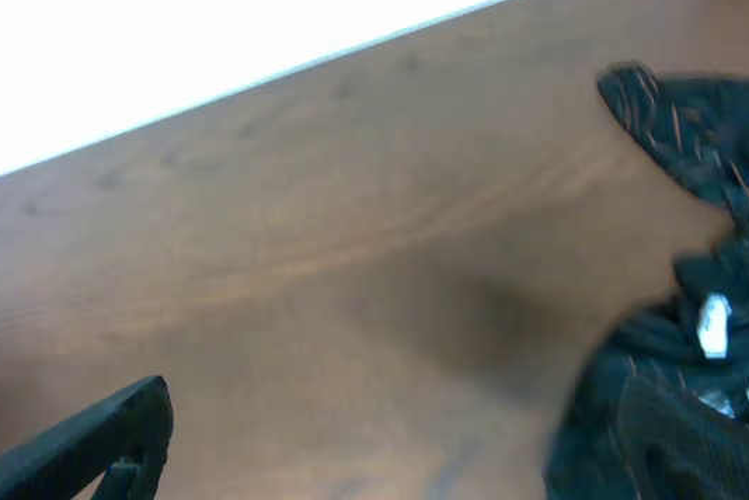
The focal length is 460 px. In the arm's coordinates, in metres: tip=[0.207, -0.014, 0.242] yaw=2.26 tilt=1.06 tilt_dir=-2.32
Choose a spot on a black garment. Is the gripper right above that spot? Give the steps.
Black garment: at (742, 135)
Going straight down, the gripper lands: below the picture
Offset right in the picture ≈ 0.256 m
Offset up in the picture ≈ 0.281 m
Picture right, in the arm's axes = (cos(yaw), sin(yaw)) = (cos(2.26), sin(2.26)) = (-0.636, 0.772)
Picture up, in the arm's axes = (-sin(yaw), cos(yaw)) = (-0.772, -0.636)
Move = offset right × picture right + offset up × picture up = 0.256 × (-0.636, 0.772) + 0.281 × (-0.772, -0.636) = (-0.380, 0.019) m
New position = tip + move = (0.207, -0.014) + (-0.380, 0.019) = (-0.173, 0.005) m
Length of the move = √((-0.380)² + 0.019²) = 0.380 m
Lined up (within 0.02 m)? 0.380 ≥ 0.02, so no
